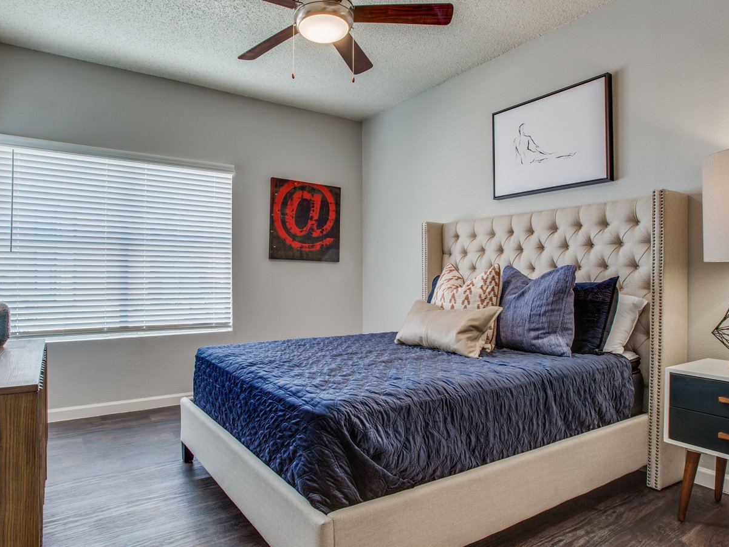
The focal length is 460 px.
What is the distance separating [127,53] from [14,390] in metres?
2.80

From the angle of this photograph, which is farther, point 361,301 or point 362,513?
point 361,301

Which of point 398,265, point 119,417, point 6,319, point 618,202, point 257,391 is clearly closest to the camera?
point 257,391

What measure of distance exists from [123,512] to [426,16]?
2604 mm

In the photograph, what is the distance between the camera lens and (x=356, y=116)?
4.58m

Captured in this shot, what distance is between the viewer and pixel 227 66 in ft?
11.2

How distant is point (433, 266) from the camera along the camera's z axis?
3.66 metres

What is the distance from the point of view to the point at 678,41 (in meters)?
2.43

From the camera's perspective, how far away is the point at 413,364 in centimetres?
206

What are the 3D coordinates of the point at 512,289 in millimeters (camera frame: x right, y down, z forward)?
(846, 93, 2707)

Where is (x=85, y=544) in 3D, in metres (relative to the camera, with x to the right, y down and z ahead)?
(-1.06, 1.03, 1.73)

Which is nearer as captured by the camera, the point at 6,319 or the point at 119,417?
the point at 6,319

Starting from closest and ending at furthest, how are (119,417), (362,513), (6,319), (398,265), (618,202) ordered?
(362,513) → (6,319) → (618,202) → (119,417) → (398,265)

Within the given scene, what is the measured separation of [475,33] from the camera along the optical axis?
3.00m

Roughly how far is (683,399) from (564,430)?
51 centimetres

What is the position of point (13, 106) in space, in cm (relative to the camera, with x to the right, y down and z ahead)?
(-239, -114, 306)

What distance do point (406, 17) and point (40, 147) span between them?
2.65 m

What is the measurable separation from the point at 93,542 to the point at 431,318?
1788 mm

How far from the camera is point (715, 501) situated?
7.06 feet

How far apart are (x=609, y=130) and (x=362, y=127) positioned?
256 centimetres

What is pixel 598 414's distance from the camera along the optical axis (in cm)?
212

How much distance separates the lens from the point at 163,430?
9.95 feet

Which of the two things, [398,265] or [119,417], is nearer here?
[119,417]
